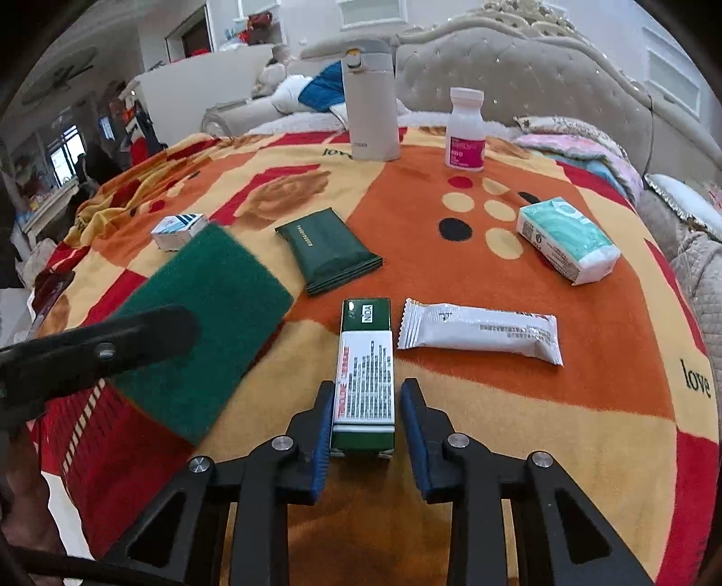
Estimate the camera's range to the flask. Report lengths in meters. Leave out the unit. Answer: 0.255
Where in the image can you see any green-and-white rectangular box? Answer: (365, 374)
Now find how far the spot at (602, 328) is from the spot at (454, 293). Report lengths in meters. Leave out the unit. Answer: 0.103
